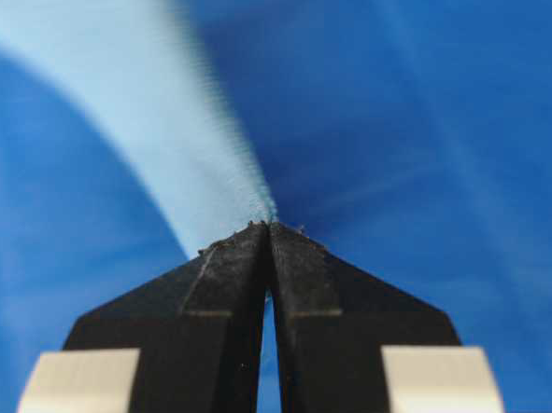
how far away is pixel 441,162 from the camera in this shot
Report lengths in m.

0.37 metres

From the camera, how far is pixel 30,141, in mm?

383 millimetres

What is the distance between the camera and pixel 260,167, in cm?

38 centimetres

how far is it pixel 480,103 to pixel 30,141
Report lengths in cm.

28 centimetres

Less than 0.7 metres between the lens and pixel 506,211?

yes

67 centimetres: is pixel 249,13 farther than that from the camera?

no

